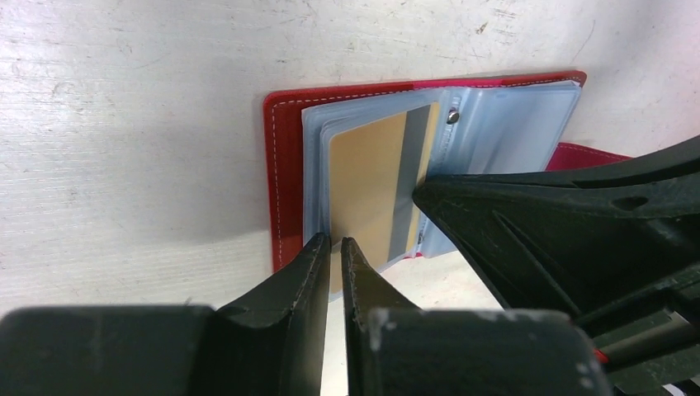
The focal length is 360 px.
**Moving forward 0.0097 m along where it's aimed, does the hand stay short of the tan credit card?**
Yes.

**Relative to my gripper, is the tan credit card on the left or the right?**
Right.

